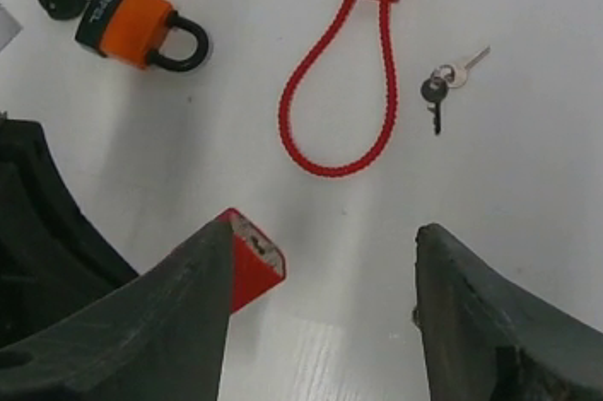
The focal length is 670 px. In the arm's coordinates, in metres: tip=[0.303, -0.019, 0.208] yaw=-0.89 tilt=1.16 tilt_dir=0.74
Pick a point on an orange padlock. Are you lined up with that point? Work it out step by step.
Orange padlock: pixel (125, 26)
Where the gripper would land, going straight down: (381, 301)
Gap right in the picture ~ -0.140 m
Gap up in the picture ~ 0.152 m
Picture right, in the arm's axes = (cos(yaw), sin(yaw)) = (cos(-0.89), sin(-0.89)) = (0.629, -0.777)
Picture up, in the arm's axes = (-sin(yaw), cos(yaw)) = (0.777, 0.629)
Move = gap right * picture right + gap up * picture up = -0.140 * (0.629, -0.777) + 0.152 * (0.777, 0.629) = (0.030, 0.204) m
Goal = tip + move = (0.303, -0.019) + (0.030, 0.204) = (0.333, 0.185) m
Distance to move = sqrt(0.030**2 + 0.204**2) = 0.206 m
Lined up (within 0.02 m)? 0.206 >= 0.02, so no
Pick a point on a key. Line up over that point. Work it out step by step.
Key: pixel (433, 91)
Where the gripper would land, going straight down: (381, 301)
Gap right in the picture ~ 0.030 m
Gap up in the picture ~ 0.111 m
Picture right, in the arm's axes = (cos(yaw), sin(yaw)) = (cos(-0.89), sin(-0.89)) = (0.629, -0.777)
Picture up, in the arm's axes = (-sin(yaw), cos(yaw)) = (0.777, 0.629)
Move = gap right * picture right + gap up * picture up = 0.030 * (0.629, -0.777) + 0.111 * (0.777, 0.629) = (0.105, 0.047) m
Goal = tip + move = (0.303, -0.019) + (0.105, 0.047) = (0.408, 0.028) m
Distance to move = sqrt(0.105**2 + 0.047**2) = 0.115 m
Lined up to begin with (within 0.02 m)? 0.115 >= 0.02, so no
